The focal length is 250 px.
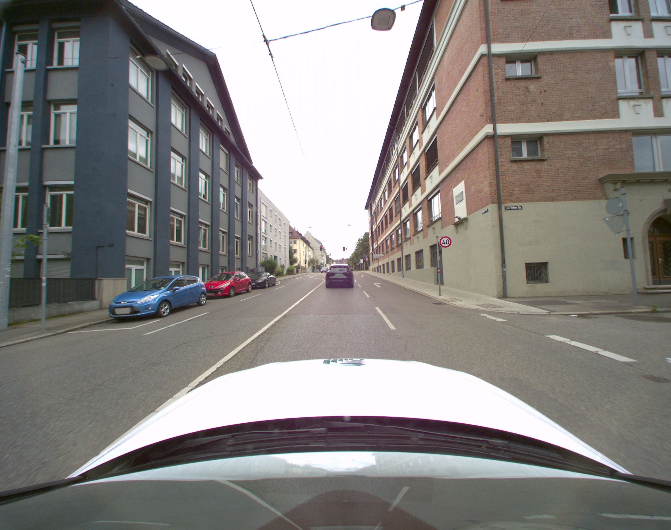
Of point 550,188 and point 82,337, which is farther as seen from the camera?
point 550,188

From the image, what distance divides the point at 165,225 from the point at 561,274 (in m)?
20.1

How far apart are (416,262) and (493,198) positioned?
40.0 ft

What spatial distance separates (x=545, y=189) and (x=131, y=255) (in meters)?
19.5

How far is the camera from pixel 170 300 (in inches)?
365

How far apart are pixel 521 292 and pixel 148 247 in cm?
1835

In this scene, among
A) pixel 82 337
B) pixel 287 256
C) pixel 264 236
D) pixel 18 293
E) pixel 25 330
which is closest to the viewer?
pixel 82 337

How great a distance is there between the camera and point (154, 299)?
868cm

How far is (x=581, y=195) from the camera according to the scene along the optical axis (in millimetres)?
10856

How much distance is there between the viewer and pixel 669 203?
10.6m

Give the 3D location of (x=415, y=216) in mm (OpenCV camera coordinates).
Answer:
(6877, -4263, 23077)

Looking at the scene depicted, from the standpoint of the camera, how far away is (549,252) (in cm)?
1072

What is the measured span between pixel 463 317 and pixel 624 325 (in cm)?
335

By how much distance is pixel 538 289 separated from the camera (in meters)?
10.6

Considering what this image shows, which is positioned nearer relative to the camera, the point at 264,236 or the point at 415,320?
the point at 415,320

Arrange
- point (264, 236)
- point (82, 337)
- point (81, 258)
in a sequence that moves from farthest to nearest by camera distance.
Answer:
point (264, 236) → point (81, 258) → point (82, 337)

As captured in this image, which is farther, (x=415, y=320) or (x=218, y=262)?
(x=218, y=262)

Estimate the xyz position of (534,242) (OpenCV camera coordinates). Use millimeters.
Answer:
(8333, -879, 10762)

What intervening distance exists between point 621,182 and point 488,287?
23.1ft

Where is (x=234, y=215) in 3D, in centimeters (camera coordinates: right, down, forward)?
(-1013, -456, 2407)

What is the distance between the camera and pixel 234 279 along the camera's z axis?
15119 mm

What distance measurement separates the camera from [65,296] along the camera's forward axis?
9575mm

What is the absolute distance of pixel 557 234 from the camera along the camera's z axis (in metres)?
10.7
